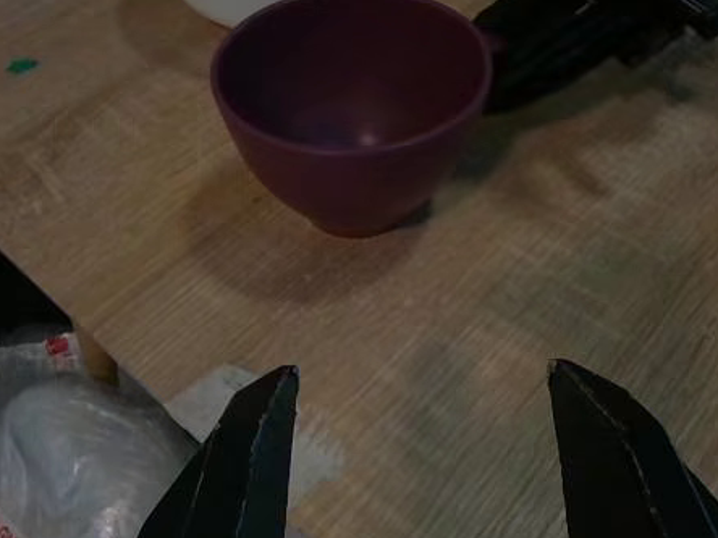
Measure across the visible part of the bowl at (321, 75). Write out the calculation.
Physical size ≈ 9.2 cm
Opposite edges: (242, 24), (454, 162)
Size in the image = √((454 − 242)² + (162 − 24)²) = 253 px
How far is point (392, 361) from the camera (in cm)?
22.9
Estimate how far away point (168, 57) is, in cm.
33.6
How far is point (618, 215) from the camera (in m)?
0.265
